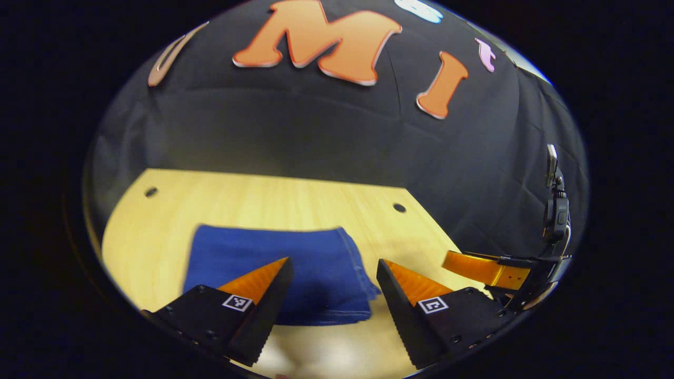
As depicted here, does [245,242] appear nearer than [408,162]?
Yes

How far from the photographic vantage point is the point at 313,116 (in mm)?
418

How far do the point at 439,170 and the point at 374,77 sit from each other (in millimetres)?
487

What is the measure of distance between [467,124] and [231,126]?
2.734ft

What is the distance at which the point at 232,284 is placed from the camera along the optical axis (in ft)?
0.27

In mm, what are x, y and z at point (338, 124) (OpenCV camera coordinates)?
(6, -225, 453)

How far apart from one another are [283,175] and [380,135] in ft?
1.15

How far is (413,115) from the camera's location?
460mm

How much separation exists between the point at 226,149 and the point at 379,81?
495mm

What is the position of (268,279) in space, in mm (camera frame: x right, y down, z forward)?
(-50, 72, 101)

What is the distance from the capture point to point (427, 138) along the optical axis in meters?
0.52

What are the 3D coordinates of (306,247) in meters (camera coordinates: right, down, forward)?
(-0.056, 0.118, 0.301)

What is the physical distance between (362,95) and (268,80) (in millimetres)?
261

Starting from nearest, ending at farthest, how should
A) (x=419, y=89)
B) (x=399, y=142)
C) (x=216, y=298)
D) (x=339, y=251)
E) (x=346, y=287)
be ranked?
(x=216, y=298), (x=346, y=287), (x=339, y=251), (x=419, y=89), (x=399, y=142)

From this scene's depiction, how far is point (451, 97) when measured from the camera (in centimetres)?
39.7

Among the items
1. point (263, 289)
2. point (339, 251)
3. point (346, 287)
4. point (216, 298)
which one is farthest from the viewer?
point (339, 251)

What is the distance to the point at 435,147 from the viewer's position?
550 mm

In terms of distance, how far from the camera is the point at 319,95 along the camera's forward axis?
14.92 inches

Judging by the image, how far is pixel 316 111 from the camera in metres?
0.41

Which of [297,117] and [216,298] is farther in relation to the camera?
[297,117]

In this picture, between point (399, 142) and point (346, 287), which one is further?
point (399, 142)

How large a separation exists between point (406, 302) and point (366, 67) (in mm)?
530

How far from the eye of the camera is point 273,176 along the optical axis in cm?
51.5
